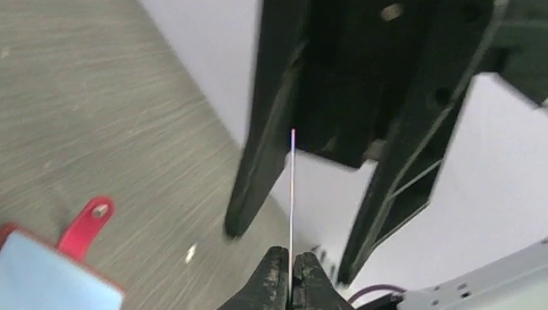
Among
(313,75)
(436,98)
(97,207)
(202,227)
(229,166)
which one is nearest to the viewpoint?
(436,98)

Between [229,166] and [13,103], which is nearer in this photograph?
[13,103]

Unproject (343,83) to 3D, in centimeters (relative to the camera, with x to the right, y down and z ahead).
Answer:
(3.2, -3.2, 22.7)

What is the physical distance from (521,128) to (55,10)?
620 millimetres

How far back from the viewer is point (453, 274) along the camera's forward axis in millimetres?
776

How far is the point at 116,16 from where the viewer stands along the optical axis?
2.159ft

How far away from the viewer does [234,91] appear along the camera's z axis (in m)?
0.764

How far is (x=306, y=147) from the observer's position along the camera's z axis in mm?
251

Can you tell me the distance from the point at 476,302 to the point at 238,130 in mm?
453

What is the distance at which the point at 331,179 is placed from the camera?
30.37 inches

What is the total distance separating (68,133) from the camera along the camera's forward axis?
0.452 metres

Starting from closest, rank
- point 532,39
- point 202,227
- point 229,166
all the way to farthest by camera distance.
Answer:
point 532,39 → point 202,227 → point 229,166

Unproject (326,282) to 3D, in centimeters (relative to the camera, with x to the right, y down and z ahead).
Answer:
(1.2, 3.0, 11.2)

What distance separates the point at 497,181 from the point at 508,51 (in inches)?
19.91

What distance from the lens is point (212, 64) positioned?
29.93 inches

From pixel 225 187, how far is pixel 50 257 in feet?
1.065

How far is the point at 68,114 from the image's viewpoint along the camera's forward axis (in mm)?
467

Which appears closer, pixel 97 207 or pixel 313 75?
pixel 313 75

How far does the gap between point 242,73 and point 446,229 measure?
40.0 cm

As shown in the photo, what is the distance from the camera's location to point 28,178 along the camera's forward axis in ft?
1.256

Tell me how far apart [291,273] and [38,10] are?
498mm

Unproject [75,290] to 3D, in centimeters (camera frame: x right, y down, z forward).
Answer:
(-13.9, 9.5, 34.2)

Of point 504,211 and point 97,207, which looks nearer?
point 97,207
